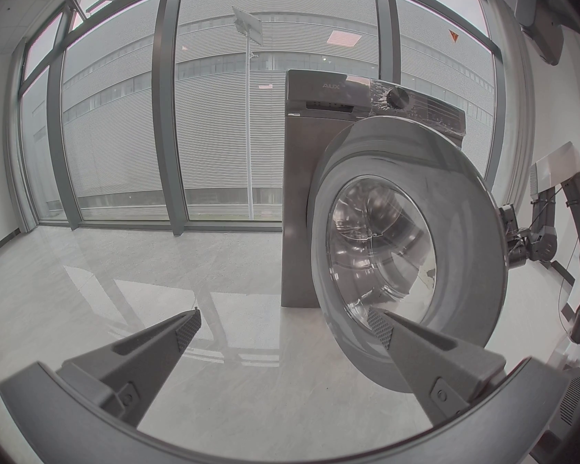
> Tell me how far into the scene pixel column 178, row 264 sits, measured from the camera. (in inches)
Estimated at 37.1 in.
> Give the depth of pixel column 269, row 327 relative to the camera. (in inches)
Looks like 26.1 in.
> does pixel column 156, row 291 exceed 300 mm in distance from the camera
yes
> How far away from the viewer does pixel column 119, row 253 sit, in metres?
Approximately 0.944 m.
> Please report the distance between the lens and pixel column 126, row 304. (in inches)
Pixel column 126, row 304 sits about 25.0 in away.
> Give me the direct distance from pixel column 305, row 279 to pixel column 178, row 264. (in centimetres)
My estimate is 77.0 cm.
